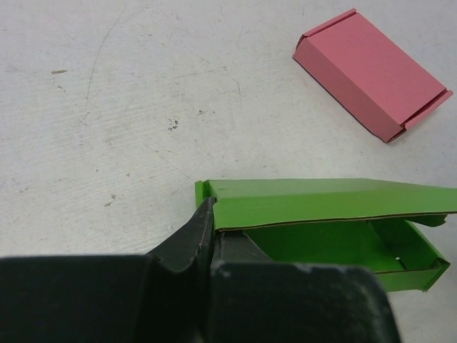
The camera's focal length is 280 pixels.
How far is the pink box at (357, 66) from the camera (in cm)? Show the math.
Physical size ≈ 12.9 cm
Endpoints: (313, 29), (421, 120)
Apparent size = √((421 - 313)² + (120 - 29)²) = 141 px
Depth = focal length × physical size / apparent size = 280 × 12.9 / 141 = 25.6 cm
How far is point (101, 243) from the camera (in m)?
0.188
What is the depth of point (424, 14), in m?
0.351
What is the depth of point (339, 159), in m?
0.243
